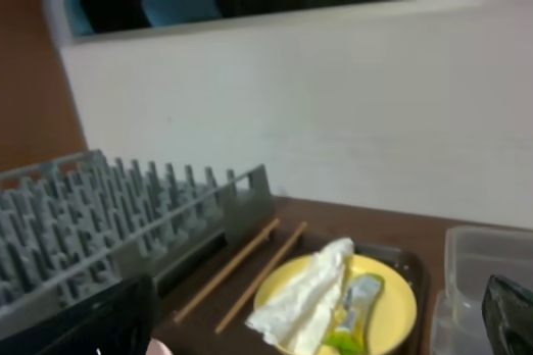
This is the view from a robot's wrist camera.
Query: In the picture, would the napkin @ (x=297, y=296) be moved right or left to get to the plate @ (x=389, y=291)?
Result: right
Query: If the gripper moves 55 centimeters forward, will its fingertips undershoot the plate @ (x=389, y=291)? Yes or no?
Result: no
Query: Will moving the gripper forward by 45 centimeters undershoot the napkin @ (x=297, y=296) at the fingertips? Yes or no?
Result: no
